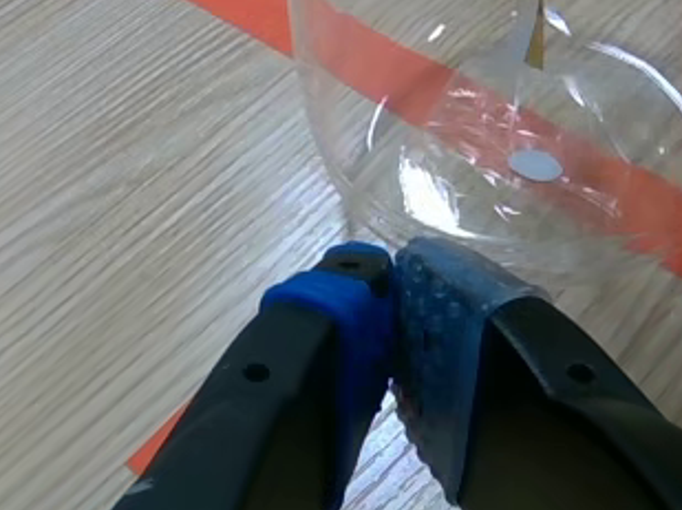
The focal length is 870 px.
Depth comparison between the spot at (x=164, y=332) and the spot at (x=107, y=104): which is farther? spot at (x=107, y=104)
What's the spatial distance between the spot at (x=162, y=385) and the spot at (x=177, y=12) in m? 0.128
Could you estimate how far the spot at (x=58, y=502) is from the camera in m? 0.168
